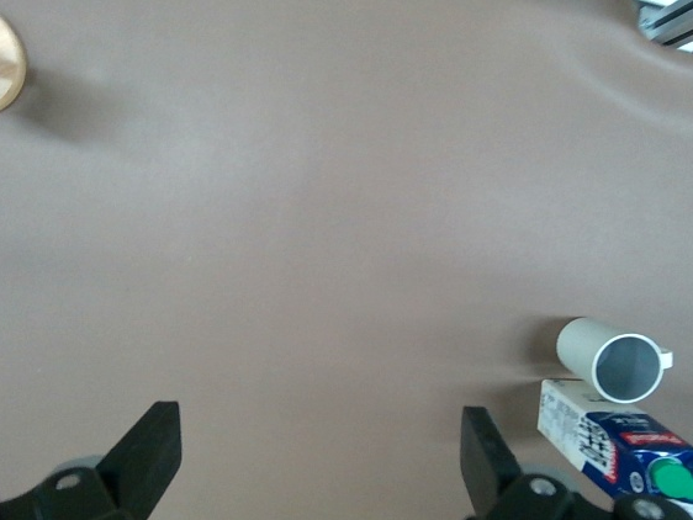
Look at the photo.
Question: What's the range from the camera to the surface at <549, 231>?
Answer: 620 millimetres

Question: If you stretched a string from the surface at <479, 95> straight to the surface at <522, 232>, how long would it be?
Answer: 184 millimetres

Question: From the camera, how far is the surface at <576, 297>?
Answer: 631 millimetres

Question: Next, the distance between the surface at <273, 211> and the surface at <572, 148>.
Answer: 393 millimetres

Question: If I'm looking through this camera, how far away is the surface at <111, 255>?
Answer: 605 millimetres

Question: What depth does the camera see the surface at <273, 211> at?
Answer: 605 millimetres

